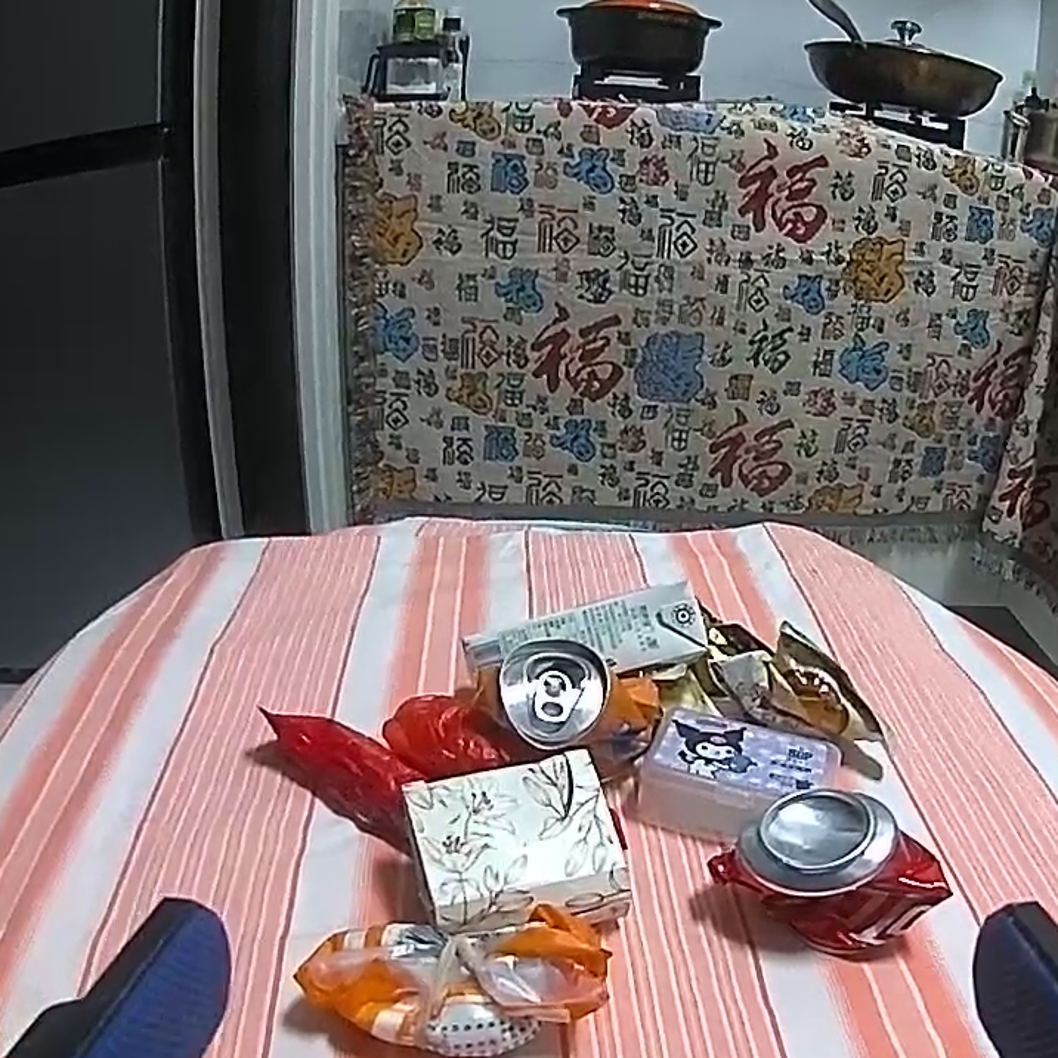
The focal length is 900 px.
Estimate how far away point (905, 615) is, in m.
0.60
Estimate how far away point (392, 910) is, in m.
0.35
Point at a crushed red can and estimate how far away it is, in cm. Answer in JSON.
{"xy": [831, 865], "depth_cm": 33.7}
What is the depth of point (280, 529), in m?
1.13
